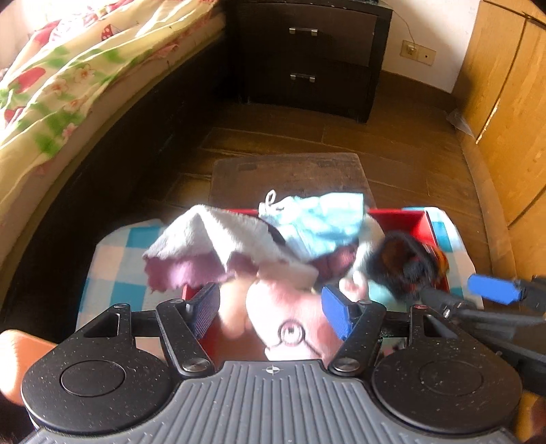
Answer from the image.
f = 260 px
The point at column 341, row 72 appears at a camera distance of 75 cm.
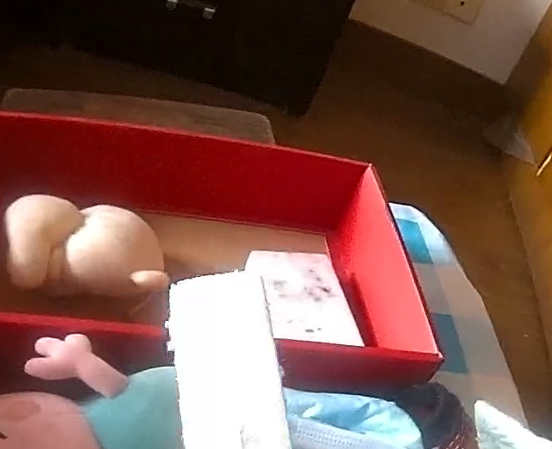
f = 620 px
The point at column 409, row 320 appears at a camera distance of 38 cm.
